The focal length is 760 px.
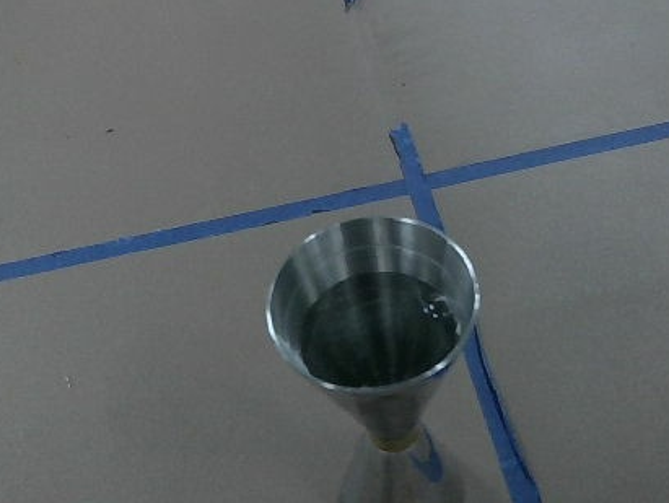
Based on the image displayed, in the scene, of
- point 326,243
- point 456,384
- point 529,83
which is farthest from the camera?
point 529,83

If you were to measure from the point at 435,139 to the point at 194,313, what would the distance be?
0.464 feet

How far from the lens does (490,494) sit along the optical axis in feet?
0.841

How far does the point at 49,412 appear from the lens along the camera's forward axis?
0.298 metres

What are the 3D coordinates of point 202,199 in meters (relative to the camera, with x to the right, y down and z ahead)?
(-0.062, -0.025, 0.359)

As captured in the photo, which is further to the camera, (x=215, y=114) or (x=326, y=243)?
(x=215, y=114)

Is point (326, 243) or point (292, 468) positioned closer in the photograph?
point (326, 243)

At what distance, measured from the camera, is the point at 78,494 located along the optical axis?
276mm

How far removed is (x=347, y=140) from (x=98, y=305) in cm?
13.8

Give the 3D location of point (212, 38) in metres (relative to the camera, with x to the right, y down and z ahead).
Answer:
(-0.070, -0.123, 0.438)

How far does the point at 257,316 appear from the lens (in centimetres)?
31.3

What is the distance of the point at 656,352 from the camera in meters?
0.280

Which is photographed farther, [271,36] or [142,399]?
[271,36]

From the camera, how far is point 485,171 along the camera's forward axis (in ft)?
1.143

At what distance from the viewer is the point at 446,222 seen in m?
0.332

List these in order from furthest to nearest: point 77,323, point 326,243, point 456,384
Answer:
point 77,323 → point 456,384 → point 326,243

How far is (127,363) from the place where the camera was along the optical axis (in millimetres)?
308

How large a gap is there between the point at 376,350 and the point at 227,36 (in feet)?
0.963

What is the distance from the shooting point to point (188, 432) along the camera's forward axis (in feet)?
0.937

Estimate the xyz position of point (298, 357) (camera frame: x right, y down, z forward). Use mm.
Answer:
(-8, 25, 178)

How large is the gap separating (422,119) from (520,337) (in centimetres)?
13.3

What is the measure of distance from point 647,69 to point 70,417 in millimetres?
315

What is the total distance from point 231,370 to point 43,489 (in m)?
0.077
